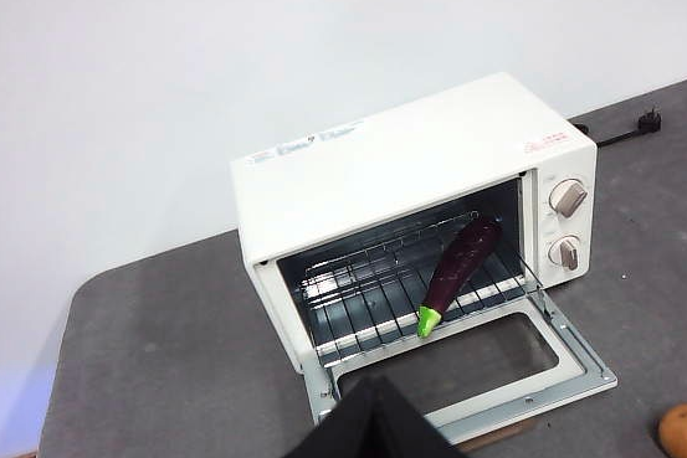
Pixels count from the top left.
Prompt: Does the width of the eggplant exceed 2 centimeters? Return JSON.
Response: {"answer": true}

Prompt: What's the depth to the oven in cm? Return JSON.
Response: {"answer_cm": 60.4}

